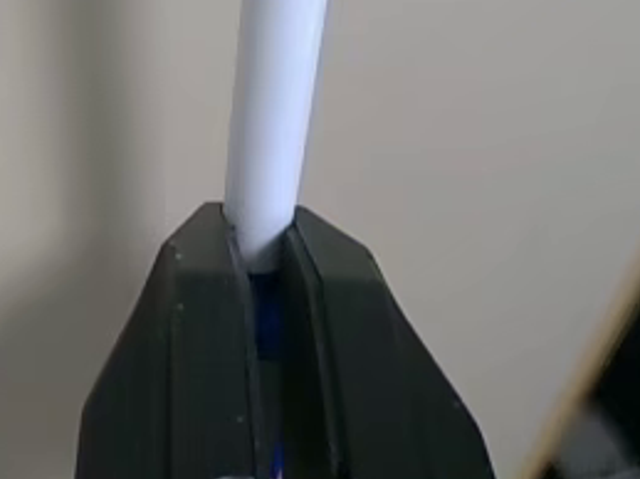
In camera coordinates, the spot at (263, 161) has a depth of 4.5 inches.
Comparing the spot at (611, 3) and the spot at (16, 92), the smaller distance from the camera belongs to the spot at (16, 92).
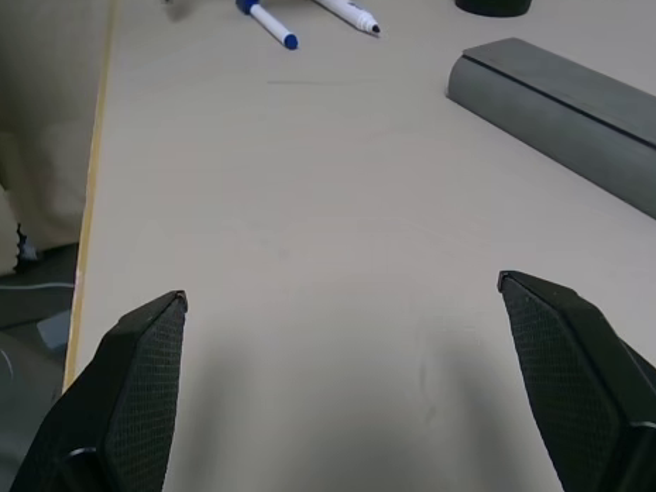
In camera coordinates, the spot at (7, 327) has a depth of 44.5 inches.
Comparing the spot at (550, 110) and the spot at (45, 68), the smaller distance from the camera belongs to the spot at (550, 110).
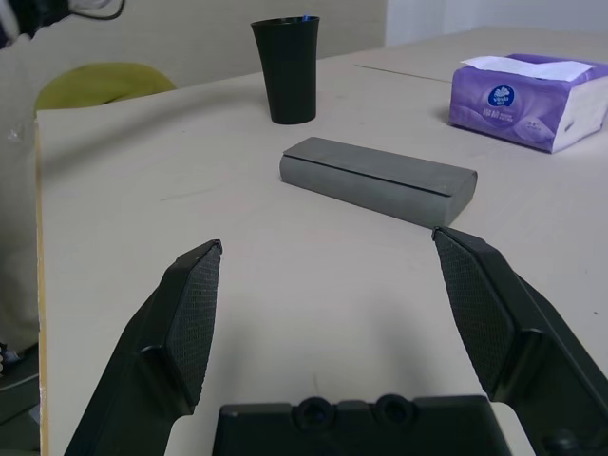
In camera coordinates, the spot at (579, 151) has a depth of 14.0 inches.
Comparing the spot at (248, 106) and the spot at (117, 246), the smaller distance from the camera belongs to the spot at (117, 246).
